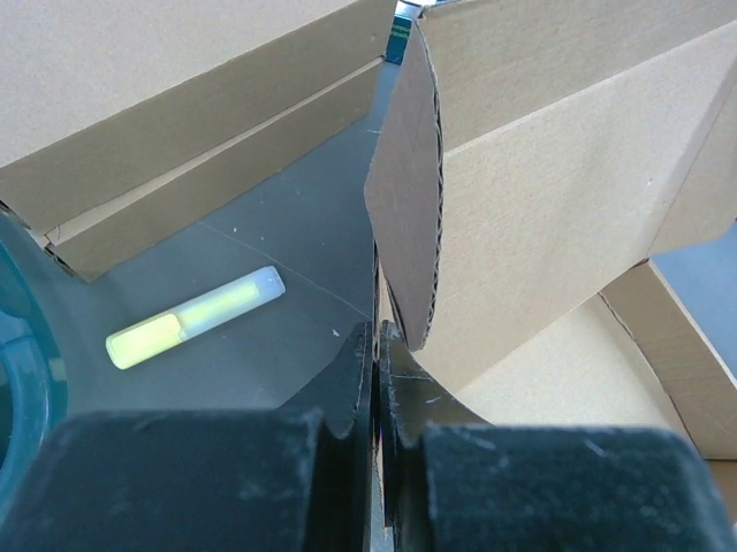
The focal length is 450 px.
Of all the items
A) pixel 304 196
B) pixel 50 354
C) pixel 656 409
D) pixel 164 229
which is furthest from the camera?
pixel 656 409

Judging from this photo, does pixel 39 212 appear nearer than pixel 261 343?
Yes

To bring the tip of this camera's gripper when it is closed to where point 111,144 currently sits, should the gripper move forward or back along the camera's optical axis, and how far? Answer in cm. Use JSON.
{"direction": "forward", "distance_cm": 7.1}

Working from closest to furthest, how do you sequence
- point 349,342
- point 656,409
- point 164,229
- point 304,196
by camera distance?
point 349,342
point 164,229
point 304,196
point 656,409

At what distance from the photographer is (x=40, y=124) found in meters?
0.197

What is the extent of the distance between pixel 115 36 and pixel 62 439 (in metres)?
0.247

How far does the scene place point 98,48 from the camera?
213mm

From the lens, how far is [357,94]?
0.352 m

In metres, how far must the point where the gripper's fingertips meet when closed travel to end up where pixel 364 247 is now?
0.214

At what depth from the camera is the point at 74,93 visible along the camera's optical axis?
0.671 ft

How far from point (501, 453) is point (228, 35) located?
260 millimetres

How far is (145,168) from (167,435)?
25.7 cm

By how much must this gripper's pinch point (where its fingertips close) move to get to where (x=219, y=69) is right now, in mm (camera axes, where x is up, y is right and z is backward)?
(126, -81, -81)

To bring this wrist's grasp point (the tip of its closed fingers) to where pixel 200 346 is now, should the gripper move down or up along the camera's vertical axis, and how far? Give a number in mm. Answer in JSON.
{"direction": "down", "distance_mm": 29}

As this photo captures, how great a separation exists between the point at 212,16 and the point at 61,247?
15.1 centimetres

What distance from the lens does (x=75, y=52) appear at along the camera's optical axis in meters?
0.210

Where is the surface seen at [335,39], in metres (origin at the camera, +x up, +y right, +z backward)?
(0.148, -0.024, -0.279)

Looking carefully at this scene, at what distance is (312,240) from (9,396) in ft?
0.669

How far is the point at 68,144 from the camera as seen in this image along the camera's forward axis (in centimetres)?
20.3

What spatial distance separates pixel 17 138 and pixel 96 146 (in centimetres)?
3.0

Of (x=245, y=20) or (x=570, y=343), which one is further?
(x=570, y=343)

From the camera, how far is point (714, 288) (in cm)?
44.6

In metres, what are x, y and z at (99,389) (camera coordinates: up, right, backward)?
(-0.071, -0.174, -0.283)

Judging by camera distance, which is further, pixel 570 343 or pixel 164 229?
pixel 570 343

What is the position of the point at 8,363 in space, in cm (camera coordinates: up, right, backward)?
(-4.0, -16.8, -20.4)

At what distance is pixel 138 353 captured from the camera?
0.283 m

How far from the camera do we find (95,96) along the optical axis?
20.7 cm
